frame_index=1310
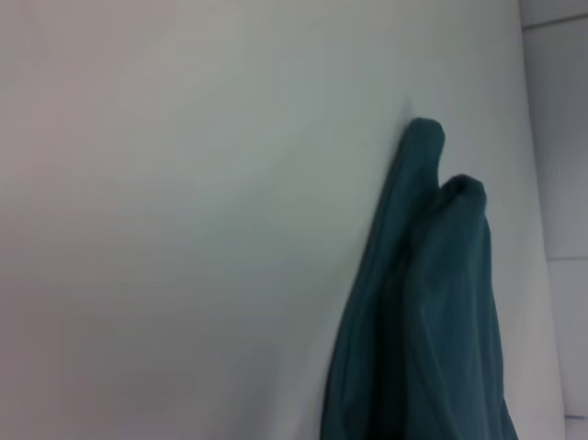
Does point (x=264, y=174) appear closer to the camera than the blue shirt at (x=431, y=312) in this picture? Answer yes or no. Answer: yes
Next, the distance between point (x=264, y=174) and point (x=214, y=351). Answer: 52 mm
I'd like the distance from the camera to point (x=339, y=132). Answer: 208 mm
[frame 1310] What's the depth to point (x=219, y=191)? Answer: 138 mm
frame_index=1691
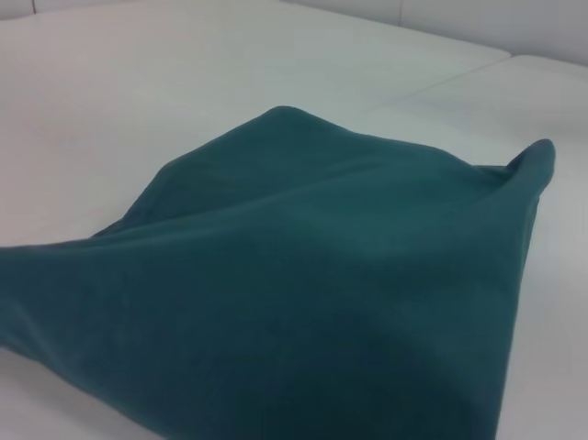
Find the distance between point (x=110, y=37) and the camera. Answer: 747 mm
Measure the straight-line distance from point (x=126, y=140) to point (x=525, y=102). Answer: 401 mm
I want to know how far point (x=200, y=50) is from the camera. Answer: 714 mm
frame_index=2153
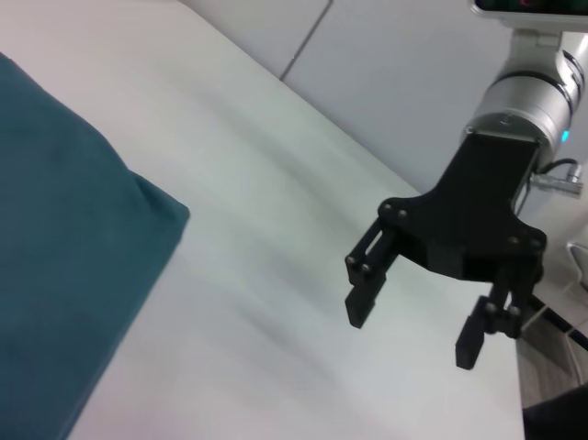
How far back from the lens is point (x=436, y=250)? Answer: 317 mm
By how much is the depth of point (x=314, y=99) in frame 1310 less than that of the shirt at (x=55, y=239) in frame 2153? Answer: 138 mm
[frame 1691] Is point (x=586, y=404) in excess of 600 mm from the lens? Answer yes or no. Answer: no
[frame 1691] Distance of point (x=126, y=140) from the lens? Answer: 461 mm
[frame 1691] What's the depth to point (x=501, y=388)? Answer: 238 mm
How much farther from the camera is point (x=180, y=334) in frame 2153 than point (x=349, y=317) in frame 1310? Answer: 130 mm
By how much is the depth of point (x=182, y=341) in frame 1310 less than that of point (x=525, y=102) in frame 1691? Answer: 460 mm
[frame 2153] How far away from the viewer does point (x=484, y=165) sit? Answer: 346 mm
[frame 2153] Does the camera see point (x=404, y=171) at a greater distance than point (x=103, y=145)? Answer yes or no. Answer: yes
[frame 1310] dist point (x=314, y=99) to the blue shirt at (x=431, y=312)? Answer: 92 mm
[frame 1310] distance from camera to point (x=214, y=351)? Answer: 133 mm
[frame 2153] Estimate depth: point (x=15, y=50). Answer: 451 mm
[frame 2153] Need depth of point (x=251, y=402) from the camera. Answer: 322 mm
